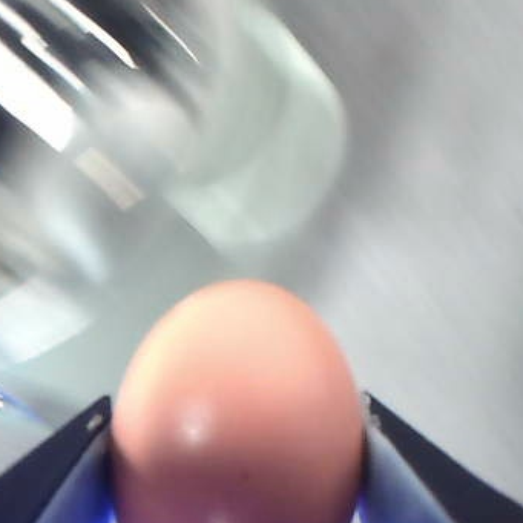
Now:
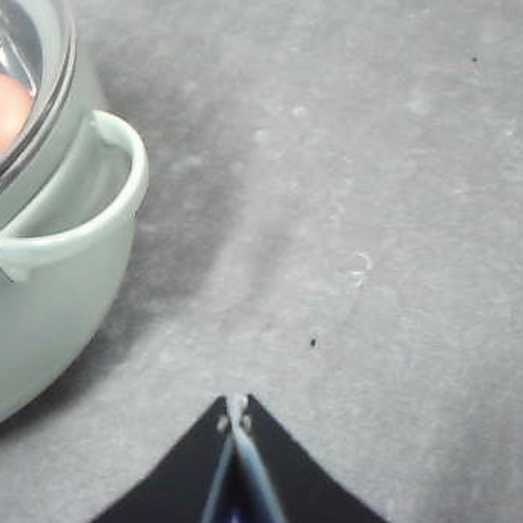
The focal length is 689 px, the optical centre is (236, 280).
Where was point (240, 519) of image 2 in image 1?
on the gripper
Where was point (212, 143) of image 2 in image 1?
[396, 6]
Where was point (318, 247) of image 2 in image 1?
out of view
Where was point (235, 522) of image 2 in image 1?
on the gripper
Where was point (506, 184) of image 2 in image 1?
out of view
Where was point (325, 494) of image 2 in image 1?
on the gripper
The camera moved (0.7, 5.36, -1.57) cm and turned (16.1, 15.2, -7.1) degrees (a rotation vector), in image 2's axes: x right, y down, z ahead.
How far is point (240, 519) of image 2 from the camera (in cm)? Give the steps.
Match in image 1: it moves with the camera, so can't triangulate
Depth ≈ 11.8 cm
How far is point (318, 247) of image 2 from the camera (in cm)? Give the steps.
Match in image 1: out of view, so can't triangulate
Depth ≈ 37.6 cm
